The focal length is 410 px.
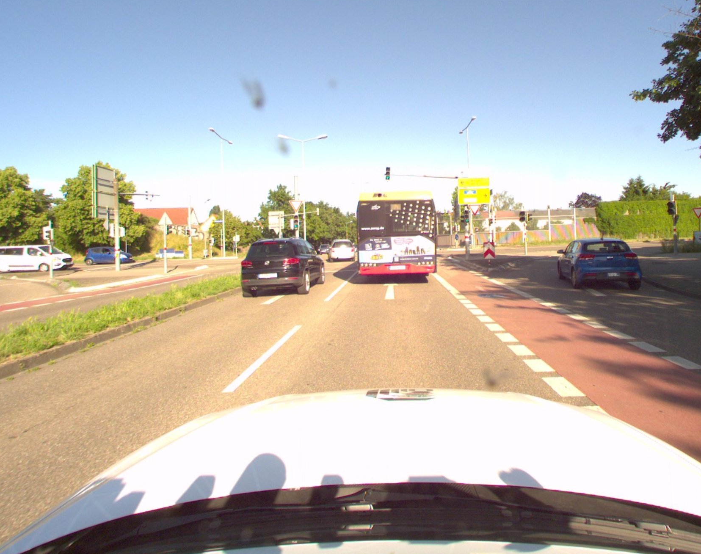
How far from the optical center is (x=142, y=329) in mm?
8386

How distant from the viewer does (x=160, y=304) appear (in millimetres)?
9819

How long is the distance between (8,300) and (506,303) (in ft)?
55.9

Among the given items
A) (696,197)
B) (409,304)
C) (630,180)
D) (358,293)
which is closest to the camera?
(409,304)

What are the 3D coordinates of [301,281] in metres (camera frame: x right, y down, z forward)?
(-1.28, 0.10, 11.69)

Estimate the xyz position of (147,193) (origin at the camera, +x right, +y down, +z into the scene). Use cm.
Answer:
(-1594, -675, 3430)

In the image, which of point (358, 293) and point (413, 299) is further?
point (358, 293)

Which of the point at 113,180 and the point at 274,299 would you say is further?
the point at 113,180

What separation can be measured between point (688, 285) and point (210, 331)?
1174 cm

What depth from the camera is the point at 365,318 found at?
8091mm

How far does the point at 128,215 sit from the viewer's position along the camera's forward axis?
56.8m

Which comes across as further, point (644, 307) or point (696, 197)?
point (696, 197)

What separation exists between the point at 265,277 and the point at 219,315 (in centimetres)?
215

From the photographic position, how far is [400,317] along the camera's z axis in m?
7.97

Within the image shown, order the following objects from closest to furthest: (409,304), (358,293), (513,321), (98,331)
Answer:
(513,321), (98,331), (409,304), (358,293)

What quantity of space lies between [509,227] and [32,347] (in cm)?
5885

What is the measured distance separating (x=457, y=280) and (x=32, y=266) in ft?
102

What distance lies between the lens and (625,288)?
10.7 metres

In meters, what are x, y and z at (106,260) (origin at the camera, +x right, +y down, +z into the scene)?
(-21.18, -1.59, 38.83)

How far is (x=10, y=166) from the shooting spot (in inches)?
2211

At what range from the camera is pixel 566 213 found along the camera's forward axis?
56766mm

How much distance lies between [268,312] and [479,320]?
4.55 m

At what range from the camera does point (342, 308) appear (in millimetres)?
9158
